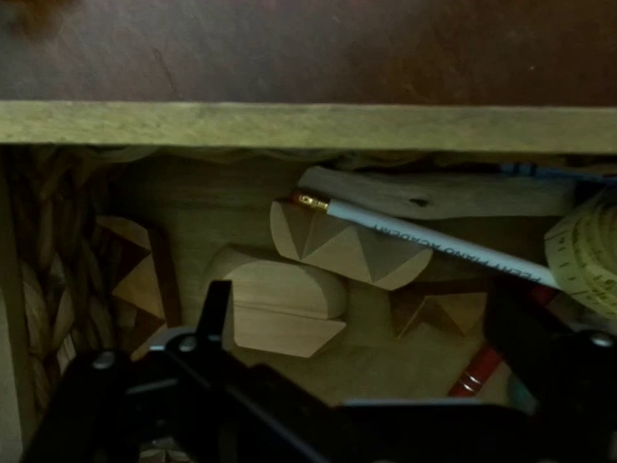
Query: Please report the distance between the lens and the grey wood strip at <449, 193>. (Unit: millimeters) A rough figure will do. Leave out the unit.
Result: 210
Query: How far does the camera sit from the white pencil at <437, 244>? (Unit: millimeters) A rough figure will do. Leave out the unit.
Result: 211
Query: need distance the pale rounded wooden block at <283, 289> to the spot at <481, 240>
(Unit: millimeters) A rough figure will do. Leave out the unit.
Result: 96
Query: hey which is further back, the pale rounded wooden block at <283, 289> or the spot at <17, 194>
Result: pale rounded wooden block at <283, 289>
Query: Quick one: depth of the red pen at <479, 369>? (Unit: millimeters) A rough figure will do. Leave out the unit.
Result: 240
Query: So is the spot at <154, 186> further from the camera than 320 mm, would you say? (Y/N)
Result: N
